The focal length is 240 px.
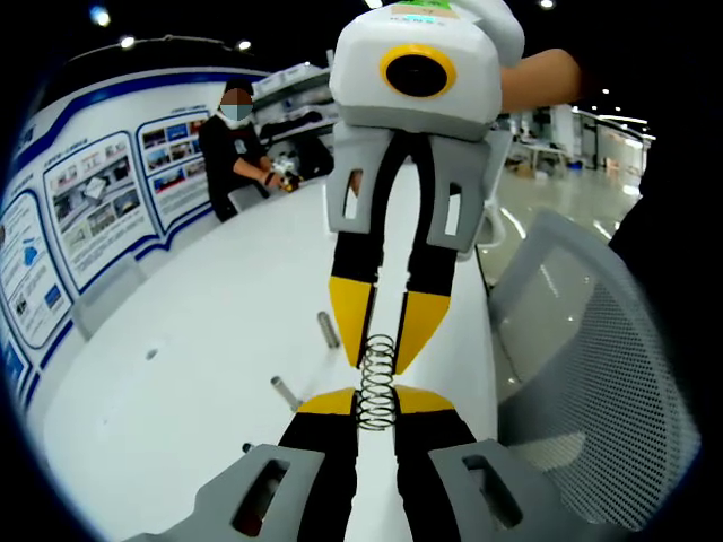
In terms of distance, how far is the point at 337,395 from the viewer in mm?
94

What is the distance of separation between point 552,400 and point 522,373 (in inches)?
2.25

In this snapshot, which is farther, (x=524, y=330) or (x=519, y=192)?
(x=519, y=192)

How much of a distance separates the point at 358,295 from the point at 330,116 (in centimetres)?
255.5

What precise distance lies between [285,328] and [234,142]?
4.712ft

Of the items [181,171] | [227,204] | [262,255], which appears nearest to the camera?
[262,255]

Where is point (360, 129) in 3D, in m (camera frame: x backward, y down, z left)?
(-0.108, -0.077, 0.003)

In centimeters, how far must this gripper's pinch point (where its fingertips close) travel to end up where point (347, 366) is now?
17.7

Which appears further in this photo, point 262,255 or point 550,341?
point 262,255

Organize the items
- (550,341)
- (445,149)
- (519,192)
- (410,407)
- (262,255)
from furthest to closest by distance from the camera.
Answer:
(519,192) > (262,255) > (550,341) > (445,149) > (410,407)

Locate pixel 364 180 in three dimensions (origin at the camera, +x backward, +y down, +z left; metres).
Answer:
(-0.112, -0.048, 0.002)

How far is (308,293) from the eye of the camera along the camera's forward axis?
42.9cm

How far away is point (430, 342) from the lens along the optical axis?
291 mm

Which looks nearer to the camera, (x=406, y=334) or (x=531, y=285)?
(x=406, y=334)

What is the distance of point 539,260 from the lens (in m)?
0.25

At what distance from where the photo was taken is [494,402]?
0.667 ft

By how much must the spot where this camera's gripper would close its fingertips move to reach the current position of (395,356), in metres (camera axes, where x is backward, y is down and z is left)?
(0.000, -0.018, -0.011)

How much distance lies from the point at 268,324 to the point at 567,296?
42.8 centimetres

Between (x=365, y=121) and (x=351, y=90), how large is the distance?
0.074 feet

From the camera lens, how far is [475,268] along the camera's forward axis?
1.331 feet

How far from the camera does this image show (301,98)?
2682 mm

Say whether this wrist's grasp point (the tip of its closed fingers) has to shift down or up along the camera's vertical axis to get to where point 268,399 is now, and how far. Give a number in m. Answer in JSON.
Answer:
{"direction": "down", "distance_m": 0.093}

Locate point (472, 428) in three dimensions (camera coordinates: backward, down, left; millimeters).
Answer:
(-186, 151, -104)

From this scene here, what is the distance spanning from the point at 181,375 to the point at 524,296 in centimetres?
53.4

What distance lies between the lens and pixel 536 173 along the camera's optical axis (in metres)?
3.46

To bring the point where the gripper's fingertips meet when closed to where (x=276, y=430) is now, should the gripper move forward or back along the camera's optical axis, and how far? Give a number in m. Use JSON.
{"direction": "forward", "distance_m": 0.097}

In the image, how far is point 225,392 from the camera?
259mm
